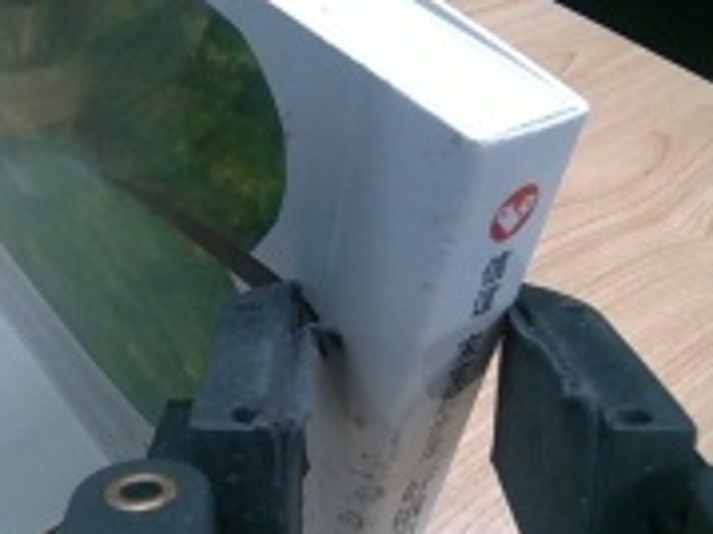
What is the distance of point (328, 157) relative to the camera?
8.5 centimetres

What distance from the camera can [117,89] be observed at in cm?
12.0

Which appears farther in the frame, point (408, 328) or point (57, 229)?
point (57, 229)

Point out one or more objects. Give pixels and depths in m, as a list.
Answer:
- white book (404, 229): 0.081 m

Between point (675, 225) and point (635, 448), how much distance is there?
26.0cm

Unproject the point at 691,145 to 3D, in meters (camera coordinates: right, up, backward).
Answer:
(0.134, 0.049, -0.357)

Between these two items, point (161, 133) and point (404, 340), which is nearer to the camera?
point (404, 340)

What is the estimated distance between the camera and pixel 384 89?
0.077 m

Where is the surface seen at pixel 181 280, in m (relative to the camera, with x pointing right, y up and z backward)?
(-0.026, -0.002, -0.128)

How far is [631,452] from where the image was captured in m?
0.071

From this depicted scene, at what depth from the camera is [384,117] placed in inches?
3.07

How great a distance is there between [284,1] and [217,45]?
0.039 ft

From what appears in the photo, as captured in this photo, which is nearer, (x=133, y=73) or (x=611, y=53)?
(x=133, y=73)

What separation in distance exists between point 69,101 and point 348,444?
7.9 centimetres

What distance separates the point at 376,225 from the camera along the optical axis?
8.3 centimetres

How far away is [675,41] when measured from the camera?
38.82 inches

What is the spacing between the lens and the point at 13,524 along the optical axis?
0.575 ft
